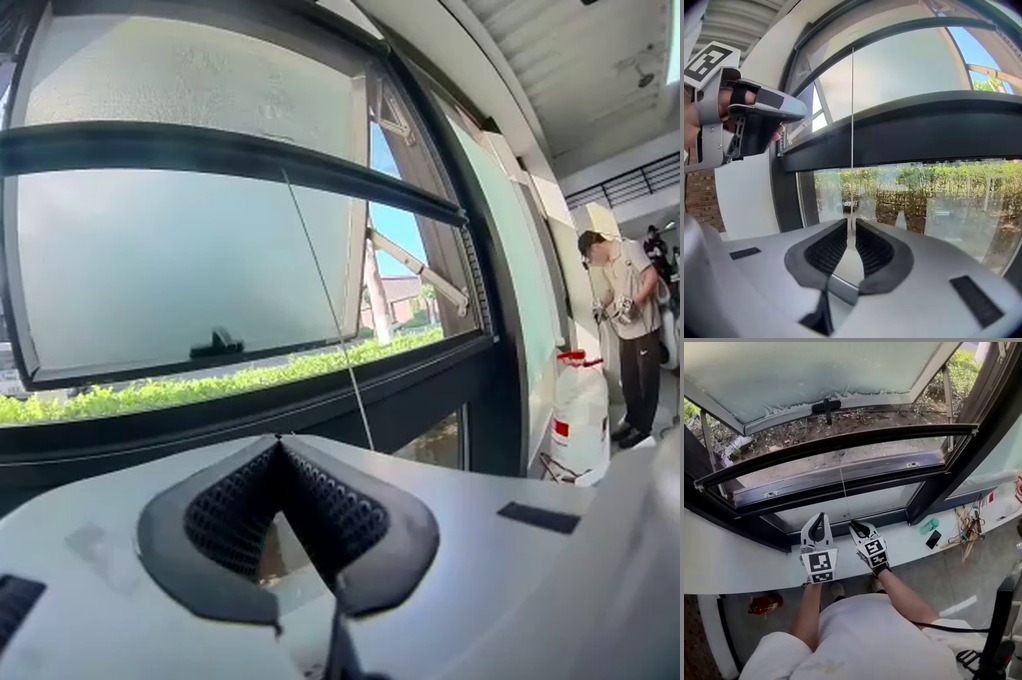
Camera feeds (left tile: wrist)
Q: Say which is more distant from the camera: the spot at pixel (338, 310) or the spot at pixel (477, 394).
A: spot at pixel (338, 310)
Q: delta depth the spot at pixel (140, 298) vs the spot at pixel (105, 417), in centimeters? Number only.
A: 24.8
Q: Pick the farther one: the spot at pixel (475, 256) or the spot at pixel (125, 305).
A: spot at pixel (475, 256)
Q: How far do you reckon the spot at pixel (125, 305) is from the spot at pixel (407, 374), in centimeters? Number only.
A: 46.7
Q: Has the spot at pixel (407, 374) got more than 20 centimetres of space between it and the camera?
A: yes
